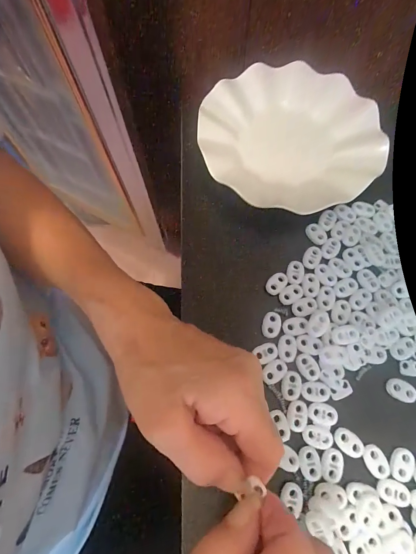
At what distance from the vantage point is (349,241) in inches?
11.07

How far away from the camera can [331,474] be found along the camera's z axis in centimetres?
21.8

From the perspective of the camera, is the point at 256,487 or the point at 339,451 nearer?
the point at 256,487

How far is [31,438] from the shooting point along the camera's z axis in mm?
222

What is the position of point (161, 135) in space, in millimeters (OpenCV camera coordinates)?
(-88, -270, 568)

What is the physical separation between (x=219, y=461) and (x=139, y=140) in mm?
591

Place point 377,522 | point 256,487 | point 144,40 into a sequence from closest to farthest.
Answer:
point 256,487 < point 377,522 < point 144,40

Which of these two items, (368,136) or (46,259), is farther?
(368,136)

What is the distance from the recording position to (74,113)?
60.6 centimetres

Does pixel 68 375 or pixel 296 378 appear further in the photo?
pixel 68 375

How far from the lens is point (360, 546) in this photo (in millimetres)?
204

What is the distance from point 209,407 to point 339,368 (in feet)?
0.459

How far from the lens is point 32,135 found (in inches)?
28.40

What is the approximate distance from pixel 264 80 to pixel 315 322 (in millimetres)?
283

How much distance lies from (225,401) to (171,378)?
0.097ft

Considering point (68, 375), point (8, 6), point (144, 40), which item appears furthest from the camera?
point (8, 6)

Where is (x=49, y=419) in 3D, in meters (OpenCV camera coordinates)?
(-0.130, 0.116, 0.244)

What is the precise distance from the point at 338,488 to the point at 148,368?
17.2 centimetres

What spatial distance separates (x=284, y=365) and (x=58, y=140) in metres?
0.738

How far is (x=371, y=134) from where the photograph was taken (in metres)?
0.307

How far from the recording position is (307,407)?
234 millimetres

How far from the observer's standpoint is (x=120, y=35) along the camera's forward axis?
0.354 metres

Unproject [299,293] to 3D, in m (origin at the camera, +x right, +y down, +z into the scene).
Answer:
(0.081, 0.015, 0.265)
